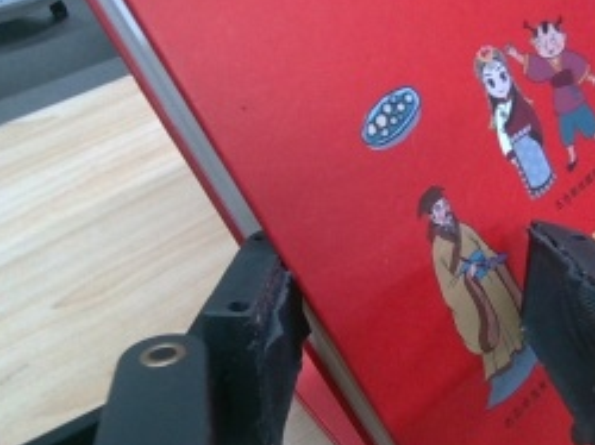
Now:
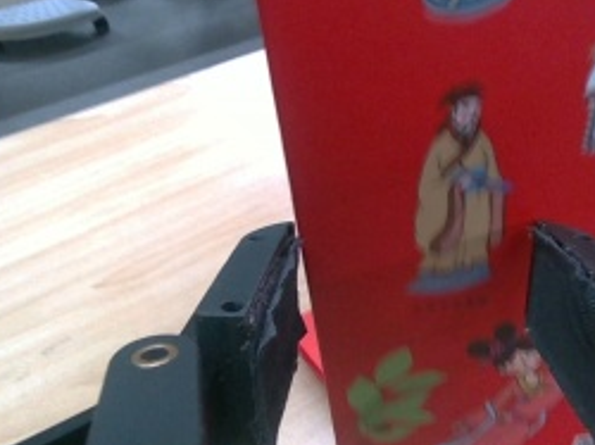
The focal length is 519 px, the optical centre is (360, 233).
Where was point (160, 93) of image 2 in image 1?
[116, 90]
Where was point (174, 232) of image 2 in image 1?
[137, 242]
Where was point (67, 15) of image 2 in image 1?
[21, 0]
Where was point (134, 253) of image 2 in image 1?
[94, 268]
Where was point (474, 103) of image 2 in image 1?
moved
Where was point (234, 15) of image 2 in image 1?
out of view
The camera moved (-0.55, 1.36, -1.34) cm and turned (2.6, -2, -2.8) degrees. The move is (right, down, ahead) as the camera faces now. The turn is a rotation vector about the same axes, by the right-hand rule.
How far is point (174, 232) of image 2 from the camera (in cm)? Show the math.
Same point in image 1: (137, 242)
Lens distortion: small
Corrected for the turn = (137, 242) rotated by (-2.6, 2, 2.8) degrees = (157, 255)
Shift in y = 255 - 232 = 23 px
Pixels from centre = 255 - 233 = 22 px
Depth = (focal length * move down - pixels from centre * move ahead) / shift = (519 * 1.36 - 22 * (-1.34)) / 23 = (705.84 - (-29.48)) / 23 = 735.32 / 23 = 32.0 cm
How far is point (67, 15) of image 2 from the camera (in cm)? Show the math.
Same point in image 1: (21, 0)
Lens distortion: small
Corrected for the turn = (21, 0) rotated by (-2.6, 2, 2.8) degrees = (63, 17)
Shift in x = 63 - 67 = -4 px, too small to triangulate
Estimated depth ≈ 164.7 cm
